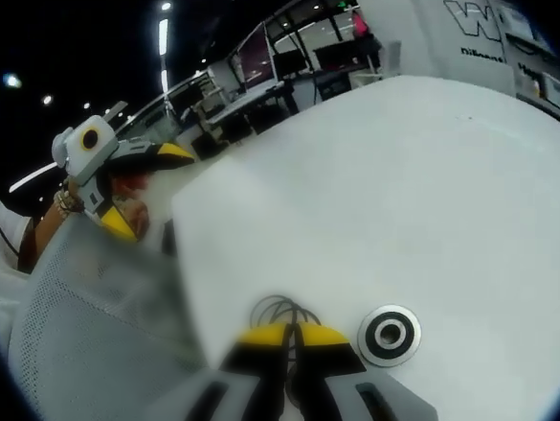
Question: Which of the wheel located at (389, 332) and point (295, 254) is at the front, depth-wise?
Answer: It's the wheel located at (389, 332).

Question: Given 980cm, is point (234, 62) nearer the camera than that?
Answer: yes

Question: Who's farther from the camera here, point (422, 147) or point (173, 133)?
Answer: Probably point (173, 133).

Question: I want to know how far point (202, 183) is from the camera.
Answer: Point (202, 183) sits about 45.2cm away.

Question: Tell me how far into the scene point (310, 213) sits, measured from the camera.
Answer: Point (310, 213) sits about 22.9cm away.

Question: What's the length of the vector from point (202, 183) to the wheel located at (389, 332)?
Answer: My estimate is 45.7cm.

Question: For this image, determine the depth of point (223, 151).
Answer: About 342.0cm from the camera.

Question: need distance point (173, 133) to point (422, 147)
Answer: I'd say 566.6cm.

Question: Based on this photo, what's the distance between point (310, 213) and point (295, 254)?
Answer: Roughly 5.6cm in a straight line.

